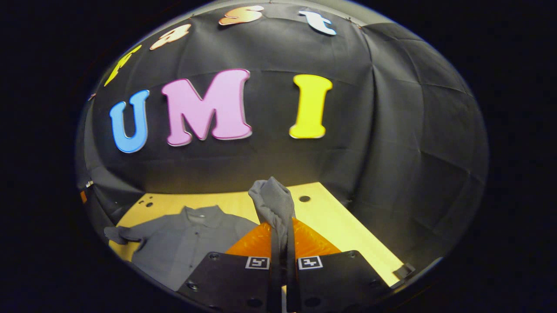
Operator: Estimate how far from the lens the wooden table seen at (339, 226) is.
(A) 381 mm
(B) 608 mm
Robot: (A)
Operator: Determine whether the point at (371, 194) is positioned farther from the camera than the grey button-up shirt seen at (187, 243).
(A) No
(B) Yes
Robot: (B)
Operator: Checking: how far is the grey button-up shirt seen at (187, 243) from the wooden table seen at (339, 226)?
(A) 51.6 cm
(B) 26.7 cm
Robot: (A)
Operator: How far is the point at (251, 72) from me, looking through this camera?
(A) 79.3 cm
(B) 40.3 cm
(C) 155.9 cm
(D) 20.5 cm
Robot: (B)
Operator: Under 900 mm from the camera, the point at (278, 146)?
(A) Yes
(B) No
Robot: (A)
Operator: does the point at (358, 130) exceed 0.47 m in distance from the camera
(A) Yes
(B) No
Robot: (A)
